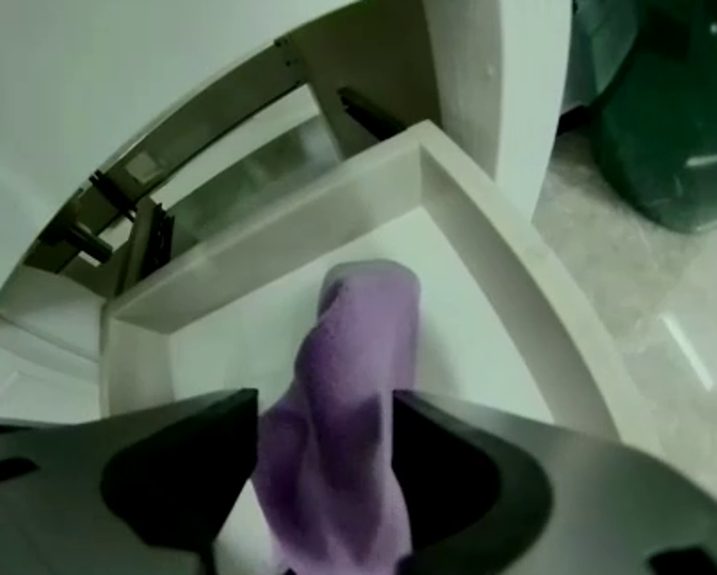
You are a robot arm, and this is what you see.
Question: Between point <184, 298> and the white drawer near <507, 278>, which is at greater depth?
Answer: Point <184, 298>.

Question: Looking at this photo, what's the depth of point <499, 196>?
Answer: 0.109 metres.

Question: How do point <470, 164> and point <173, 271> compare, which is closer to the camera?
Answer: Point <470, 164>.

Question: Q: distance between point <499, 196> and the white drawer near <507, 278>?
Answer: 0.037 metres.

